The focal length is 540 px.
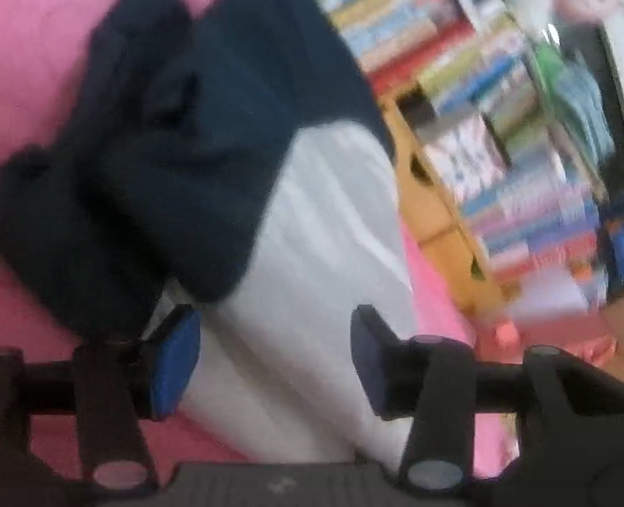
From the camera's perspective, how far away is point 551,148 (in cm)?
77.2

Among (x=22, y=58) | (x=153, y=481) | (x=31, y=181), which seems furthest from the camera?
(x=22, y=58)

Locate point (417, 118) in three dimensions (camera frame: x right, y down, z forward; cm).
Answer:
(14.1, -17.7, 68.6)

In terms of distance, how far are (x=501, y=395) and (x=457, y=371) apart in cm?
1.2

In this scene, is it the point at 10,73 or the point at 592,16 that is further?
the point at 592,16

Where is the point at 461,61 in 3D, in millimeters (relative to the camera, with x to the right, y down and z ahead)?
(212, -263, 691)

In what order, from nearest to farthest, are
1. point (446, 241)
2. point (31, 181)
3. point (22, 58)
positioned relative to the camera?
point (31, 181) < point (22, 58) < point (446, 241)

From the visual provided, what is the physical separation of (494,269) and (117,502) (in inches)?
37.30

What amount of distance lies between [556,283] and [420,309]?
0.414 metres

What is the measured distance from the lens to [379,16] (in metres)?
0.610

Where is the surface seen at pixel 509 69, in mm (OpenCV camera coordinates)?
(292, -260, 710)

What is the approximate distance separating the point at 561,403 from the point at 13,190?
0.150 meters

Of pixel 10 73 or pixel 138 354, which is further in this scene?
pixel 10 73

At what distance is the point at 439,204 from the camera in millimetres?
767

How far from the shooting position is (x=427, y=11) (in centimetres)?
60.7

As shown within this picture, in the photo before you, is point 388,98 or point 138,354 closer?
point 138,354

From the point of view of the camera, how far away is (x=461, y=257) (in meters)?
0.841

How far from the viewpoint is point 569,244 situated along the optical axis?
91.1 centimetres

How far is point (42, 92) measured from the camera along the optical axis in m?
0.179

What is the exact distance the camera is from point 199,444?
177 millimetres

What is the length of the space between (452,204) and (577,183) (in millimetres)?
250

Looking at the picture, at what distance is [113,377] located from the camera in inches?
3.27

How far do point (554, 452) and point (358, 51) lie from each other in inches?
25.11
